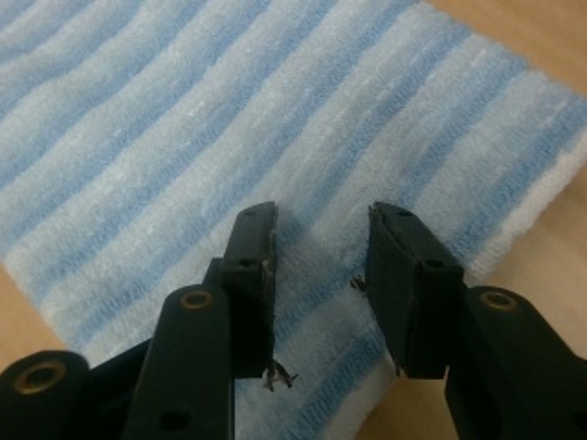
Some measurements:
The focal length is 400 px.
What distance separates the surface at (195, 79) from the camera? [centimeters] -> around 13.2 cm
Distance of the surface at (243, 125) from the lens? [centimeters] -> around 12.0 cm
Of the two, the surface at (252, 103) and the surface at (199, 26), which one is farther back? -> the surface at (199, 26)
How far away from the viewer does the surface at (525, 74) sit? [centimeters] -> around 11.0 cm
what depth is the surface at (547, 22) at
[centimeters] -> around 14.0 cm
